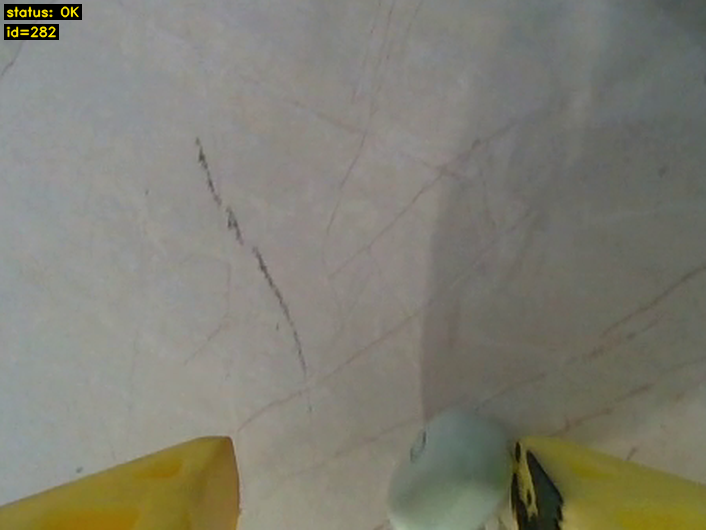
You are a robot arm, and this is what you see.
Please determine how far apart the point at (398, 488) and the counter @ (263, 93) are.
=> Around 6.8 centimeters.
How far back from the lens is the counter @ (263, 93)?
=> Around 10.6 centimeters.
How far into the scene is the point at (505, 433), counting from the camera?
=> Around 9.7 centimeters.
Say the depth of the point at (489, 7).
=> Around 9.1 centimeters.
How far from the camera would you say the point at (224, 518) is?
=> Around 8.9 centimeters.
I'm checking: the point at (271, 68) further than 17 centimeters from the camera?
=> No.
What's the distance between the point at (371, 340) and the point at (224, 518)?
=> Around 3.5 centimeters.
